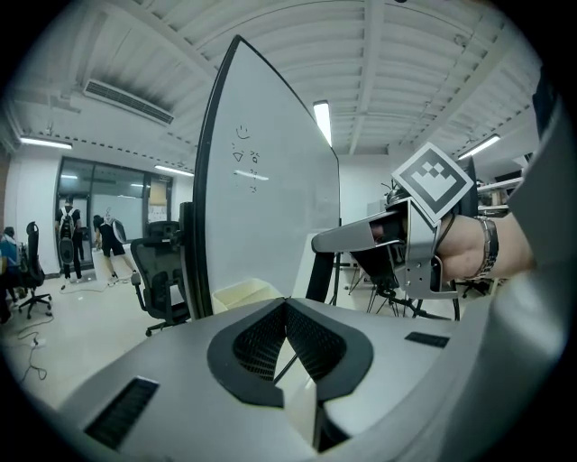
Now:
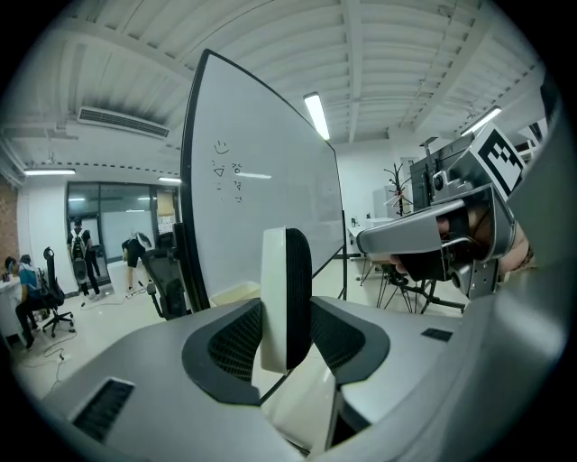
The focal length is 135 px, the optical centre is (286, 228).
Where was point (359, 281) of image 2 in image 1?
[347, 290]
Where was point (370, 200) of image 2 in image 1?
[364, 211]
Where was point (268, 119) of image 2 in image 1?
[286, 117]
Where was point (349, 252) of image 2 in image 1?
[341, 261]
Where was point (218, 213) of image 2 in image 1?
[231, 201]
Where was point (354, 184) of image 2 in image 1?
[350, 195]
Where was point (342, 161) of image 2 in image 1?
[342, 171]
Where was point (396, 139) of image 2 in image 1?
[394, 156]
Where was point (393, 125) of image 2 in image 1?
[394, 142]
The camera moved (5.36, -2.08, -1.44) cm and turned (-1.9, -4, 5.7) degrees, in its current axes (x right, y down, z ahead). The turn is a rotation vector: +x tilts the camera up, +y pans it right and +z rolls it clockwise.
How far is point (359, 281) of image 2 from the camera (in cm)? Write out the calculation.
In image 1: (347, 290)
Lens distortion: too large to triangulate
Depth by eye: about 197.7 cm
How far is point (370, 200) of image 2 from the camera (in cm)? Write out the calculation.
In image 1: (364, 211)
Lens distortion: too large to triangulate
Depth by eye: about 277.3 cm
